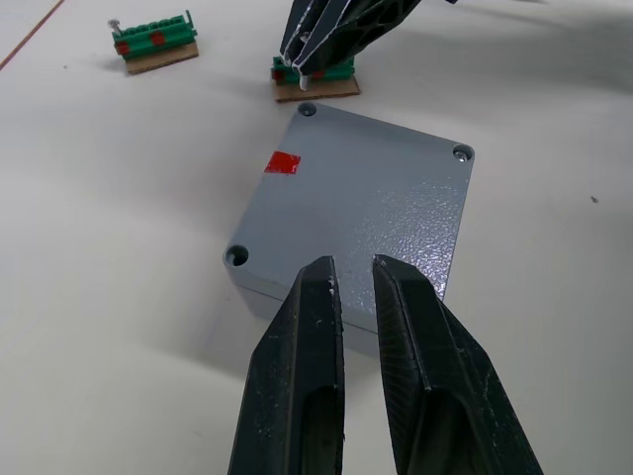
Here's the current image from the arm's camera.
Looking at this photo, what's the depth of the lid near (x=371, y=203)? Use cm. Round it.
approximately 14 centimeters
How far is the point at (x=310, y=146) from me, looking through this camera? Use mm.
approximately 148 millimeters
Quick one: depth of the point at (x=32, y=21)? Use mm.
approximately 264 millimeters
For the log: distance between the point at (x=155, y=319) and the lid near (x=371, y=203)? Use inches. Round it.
approximately 4 inches
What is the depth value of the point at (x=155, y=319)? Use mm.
approximately 175 millimeters
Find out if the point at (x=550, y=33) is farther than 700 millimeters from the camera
no
